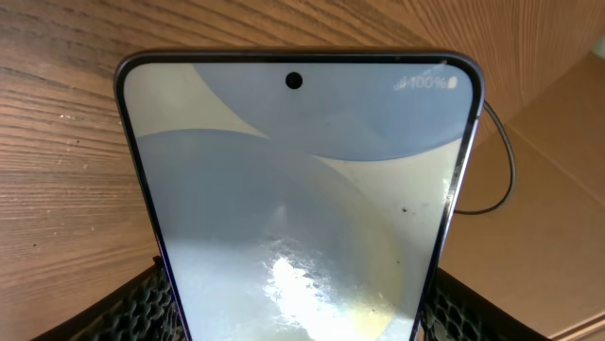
If I'm the end effector, what's the offset to the phone at pixel (x=301, y=146) from my fingertips? Round it. Answer: right 0 centimetres, then up 5 centimetres, then back 1 centimetre
